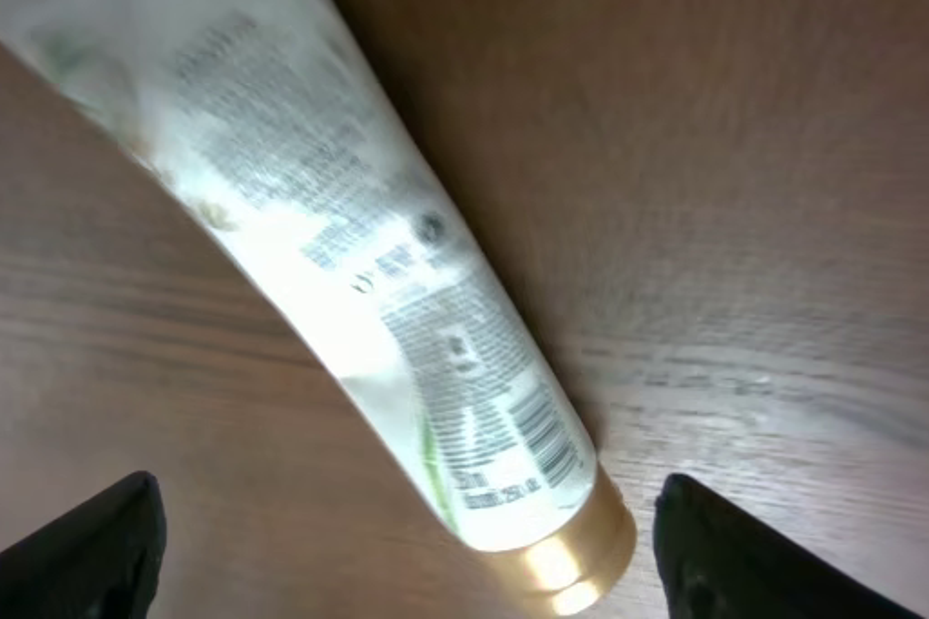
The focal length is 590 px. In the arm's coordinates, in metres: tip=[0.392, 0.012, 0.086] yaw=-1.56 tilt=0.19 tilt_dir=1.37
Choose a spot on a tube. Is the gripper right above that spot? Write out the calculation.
Tube: at (203, 57)
Where the gripper would land: (448, 330)
Error right in the picture ~ -0.055 m
Error up in the picture ~ 0.068 m
Picture right, in the arm's axes = (cos(yaw), sin(yaw)) = (cos(-1.56), sin(-1.56)) = (0.011, -1.000)
Picture up, in the arm's axes = (-sin(yaw), cos(yaw)) = (1.000, 0.011)
Move = error right * picture right + error up * picture up = -0.055 * (0.011, -1.000) + 0.068 * (1.000, 0.011) = (0.067, 0.056) m
Goal = tip + move = (0.392, 0.012) + (0.067, 0.056) = (0.459, 0.068) m
Length of the move = sqrt(0.067**2 + 0.056**2) = 0.087 m
Lined up (within 0.02 m)? 0.087 >= 0.02, so no
